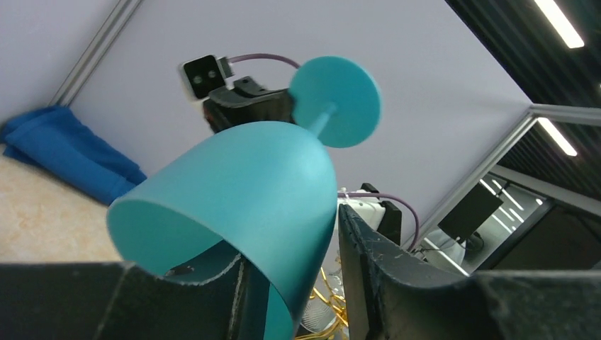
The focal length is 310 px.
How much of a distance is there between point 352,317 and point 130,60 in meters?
0.88

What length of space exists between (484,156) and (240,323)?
3.407ft

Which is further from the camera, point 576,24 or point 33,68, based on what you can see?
point 576,24

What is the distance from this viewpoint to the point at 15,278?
32mm

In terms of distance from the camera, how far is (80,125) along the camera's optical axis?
0.78 meters

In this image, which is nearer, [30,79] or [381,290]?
[381,290]

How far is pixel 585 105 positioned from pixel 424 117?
2515 mm

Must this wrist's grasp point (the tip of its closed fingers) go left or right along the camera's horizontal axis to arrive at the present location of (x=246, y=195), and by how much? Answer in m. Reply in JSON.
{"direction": "left", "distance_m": 0.019}

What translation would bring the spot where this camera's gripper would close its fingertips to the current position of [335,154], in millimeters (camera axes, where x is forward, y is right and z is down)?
(739, 87, -64)

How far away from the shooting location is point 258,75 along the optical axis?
823 millimetres

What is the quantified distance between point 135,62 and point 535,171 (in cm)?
495.4

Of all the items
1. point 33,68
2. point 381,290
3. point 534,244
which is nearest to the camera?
point 381,290

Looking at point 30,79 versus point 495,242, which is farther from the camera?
point 495,242

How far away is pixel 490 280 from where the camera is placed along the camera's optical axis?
3.3 cm

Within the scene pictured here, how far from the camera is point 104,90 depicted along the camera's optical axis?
786mm

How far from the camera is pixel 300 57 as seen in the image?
0.81 m

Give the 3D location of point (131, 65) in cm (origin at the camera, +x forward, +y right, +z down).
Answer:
(77.7, -44.6, -26.8)

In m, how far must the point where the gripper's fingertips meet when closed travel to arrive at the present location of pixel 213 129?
0.21

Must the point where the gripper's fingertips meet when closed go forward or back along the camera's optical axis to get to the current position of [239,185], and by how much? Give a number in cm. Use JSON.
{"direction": "back", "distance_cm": 4.7}

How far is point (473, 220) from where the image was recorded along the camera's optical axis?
1.06m

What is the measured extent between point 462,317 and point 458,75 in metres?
0.96

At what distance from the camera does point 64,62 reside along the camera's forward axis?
696 mm

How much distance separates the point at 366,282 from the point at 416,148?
0.89m

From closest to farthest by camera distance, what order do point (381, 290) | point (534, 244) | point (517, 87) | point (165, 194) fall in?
point (381, 290) → point (165, 194) → point (517, 87) → point (534, 244)

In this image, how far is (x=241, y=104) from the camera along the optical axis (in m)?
0.29

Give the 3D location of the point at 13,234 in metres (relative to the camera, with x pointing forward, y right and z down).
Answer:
(0.505, -0.488, 0.107)

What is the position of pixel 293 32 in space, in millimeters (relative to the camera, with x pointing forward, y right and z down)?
(791, -32, -356)
